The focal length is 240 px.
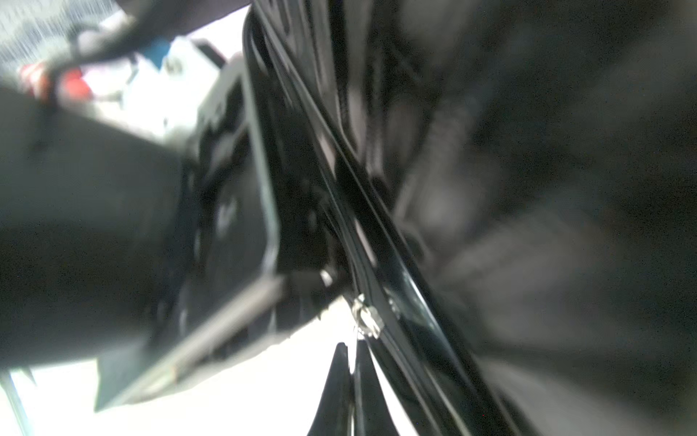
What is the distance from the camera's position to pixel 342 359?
0.264 feet

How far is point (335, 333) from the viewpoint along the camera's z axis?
7.64 inches

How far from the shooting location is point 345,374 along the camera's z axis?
0.245 ft

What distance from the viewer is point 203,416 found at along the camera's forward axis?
0.181 metres

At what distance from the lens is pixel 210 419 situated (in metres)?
0.179

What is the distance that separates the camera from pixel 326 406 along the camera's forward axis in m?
0.064

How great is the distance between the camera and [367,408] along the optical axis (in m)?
0.063

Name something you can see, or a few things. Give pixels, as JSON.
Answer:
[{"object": "zipper track", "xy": [380, 264]}, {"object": "silver zipper slider", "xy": [367, 320]}]
